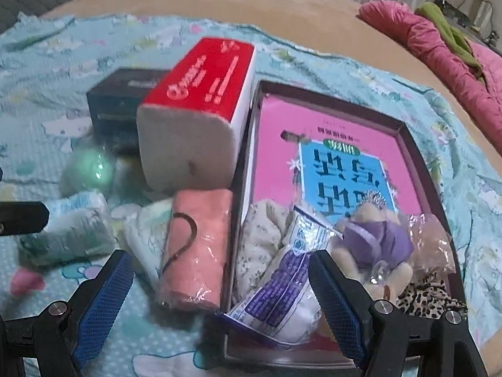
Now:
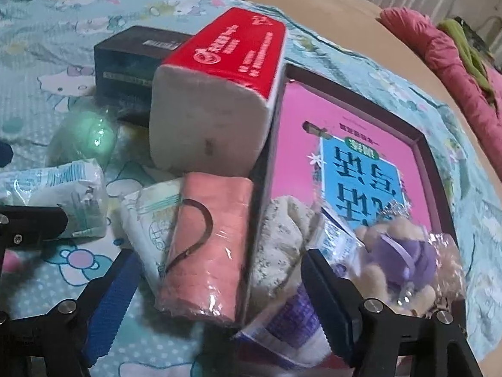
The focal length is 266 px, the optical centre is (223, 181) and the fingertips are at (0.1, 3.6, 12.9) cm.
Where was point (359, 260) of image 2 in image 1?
[331, 246]
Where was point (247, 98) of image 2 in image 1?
[212, 123]
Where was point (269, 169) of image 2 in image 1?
[246, 179]
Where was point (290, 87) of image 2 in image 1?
[266, 102]
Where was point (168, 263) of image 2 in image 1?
[163, 266]
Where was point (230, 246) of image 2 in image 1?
[212, 246]
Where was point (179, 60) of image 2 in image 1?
[155, 98]
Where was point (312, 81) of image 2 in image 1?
[287, 92]
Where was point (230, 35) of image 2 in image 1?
[199, 67]
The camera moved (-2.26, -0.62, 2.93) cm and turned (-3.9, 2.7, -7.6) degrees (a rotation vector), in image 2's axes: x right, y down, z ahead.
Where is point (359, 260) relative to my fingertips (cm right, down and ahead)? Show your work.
In image 1: (331, 246)
Lens distortion: too large to triangulate
Estimated depth ≈ 13.9 cm
Right of the camera ≈ 8.1 cm
Down from the camera ≈ 4.7 cm
From the fingertips = (right, down, depth) − fingertips = (8.1, 4.7, 13.9) − (0.1, 3.6, 12.9) = (8.0, 1.1, 1.0) cm
Between the fingers? no
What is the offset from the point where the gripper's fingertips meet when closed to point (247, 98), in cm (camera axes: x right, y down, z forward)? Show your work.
In image 1: (212, 123)
Lens distortion: small
With the camera's turn undone = (212, 123) rotated by (3.9, -2.7, 7.6) degrees = (208, 102)
Shift in x = 208 − 247 = -39 px
Pixels from centre = 208 − 223 = -15 px
Depth = (focal length × move right − pixels from centre × move ahead) ÷ shift = (266 × (-2.26) − (-15) × 2.93) ÷ (-39) = (-601.16 − (-43.95)) ÷ (-39) = -557.21 ÷ (-39) = 14.3 cm
Right of the camera ≈ 1.4 cm
Down from the camera ≈ -4.6 cm
From the fingertips = (right, down, depth) − fingertips = (1.4, -4.6, 14.3) − (0.1, 3.6, 12.9) = (1.3, -8.2, 1.4) cm
Between the fingers? no
